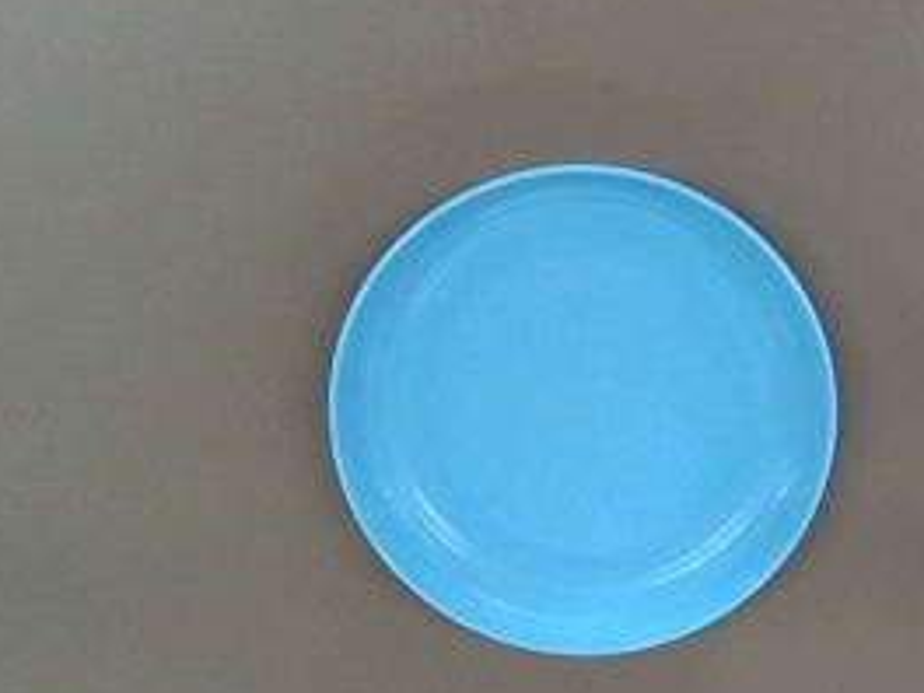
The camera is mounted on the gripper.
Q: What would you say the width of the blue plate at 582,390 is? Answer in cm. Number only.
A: 19.9
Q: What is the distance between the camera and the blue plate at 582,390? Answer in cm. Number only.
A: 54.7
